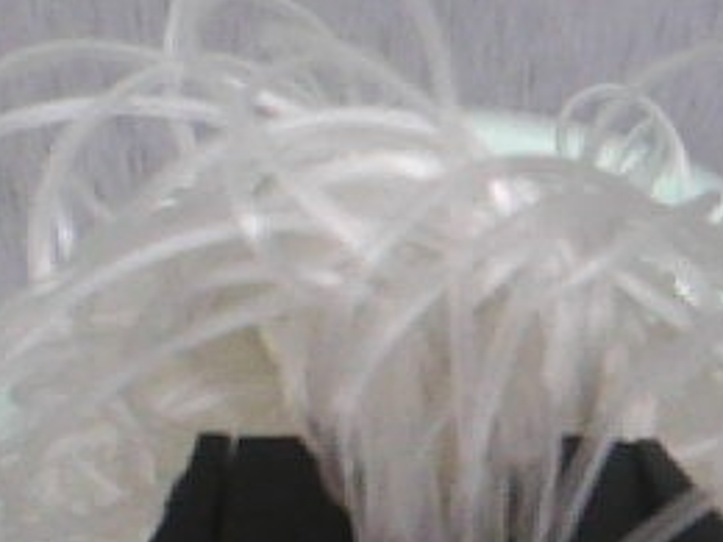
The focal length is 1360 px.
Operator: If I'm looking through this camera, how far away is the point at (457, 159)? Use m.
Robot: Somewhere near 0.144 metres.
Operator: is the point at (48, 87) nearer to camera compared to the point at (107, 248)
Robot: no
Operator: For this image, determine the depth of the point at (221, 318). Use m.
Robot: Its depth is about 0.140 metres.
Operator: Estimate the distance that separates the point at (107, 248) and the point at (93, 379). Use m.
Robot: approx 0.016 metres
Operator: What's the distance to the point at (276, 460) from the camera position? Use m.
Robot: The camera is 0.110 metres from the point at (276, 460).
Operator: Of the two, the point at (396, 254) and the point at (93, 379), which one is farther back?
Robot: It would be the point at (93, 379).
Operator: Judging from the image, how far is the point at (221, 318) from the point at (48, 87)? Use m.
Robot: Straight line: 0.159 metres.
